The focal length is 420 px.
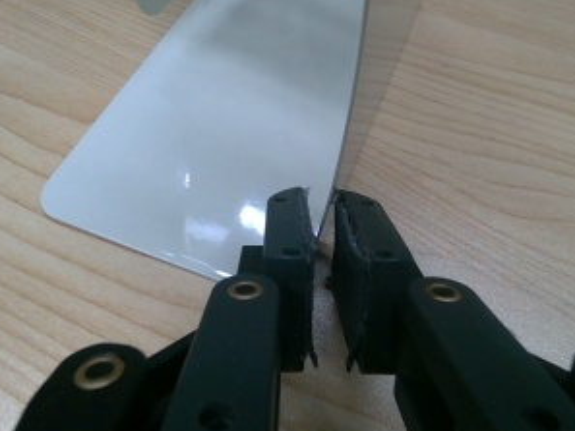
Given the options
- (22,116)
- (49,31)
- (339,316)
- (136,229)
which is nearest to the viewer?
(339,316)

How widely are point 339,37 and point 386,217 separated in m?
0.098

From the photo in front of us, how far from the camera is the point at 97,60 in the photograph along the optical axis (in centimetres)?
15.9

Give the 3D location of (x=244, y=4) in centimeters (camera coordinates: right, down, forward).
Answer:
(-1.7, -8.6, 17.0)

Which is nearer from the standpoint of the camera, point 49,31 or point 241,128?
point 241,128

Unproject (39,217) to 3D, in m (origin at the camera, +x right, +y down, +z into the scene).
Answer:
(-0.074, 0.001, 0.124)

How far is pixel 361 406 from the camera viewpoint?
96 mm

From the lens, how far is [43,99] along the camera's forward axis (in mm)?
149

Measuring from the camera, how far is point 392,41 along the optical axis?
0.156 metres

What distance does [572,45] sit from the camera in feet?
0.500

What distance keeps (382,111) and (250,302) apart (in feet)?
0.312

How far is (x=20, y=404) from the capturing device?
0.323 feet

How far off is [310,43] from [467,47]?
0.189 feet

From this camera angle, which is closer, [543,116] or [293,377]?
[293,377]

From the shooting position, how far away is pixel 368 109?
14.0 cm

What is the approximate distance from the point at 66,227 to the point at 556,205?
0.464ft

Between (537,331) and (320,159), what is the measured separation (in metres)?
0.074

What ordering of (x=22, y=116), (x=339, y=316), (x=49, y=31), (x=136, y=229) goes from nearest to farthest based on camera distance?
(x=339, y=316), (x=136, y=229), (x=22, y=116), (x=49, y=31)

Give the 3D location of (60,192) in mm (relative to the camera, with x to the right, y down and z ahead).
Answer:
(-69, -7, 128)

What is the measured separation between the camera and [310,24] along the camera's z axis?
163 mm

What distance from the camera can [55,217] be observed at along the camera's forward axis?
0.123 meters

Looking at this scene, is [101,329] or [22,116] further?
[22,116]

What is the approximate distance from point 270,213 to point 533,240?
7.5 cm
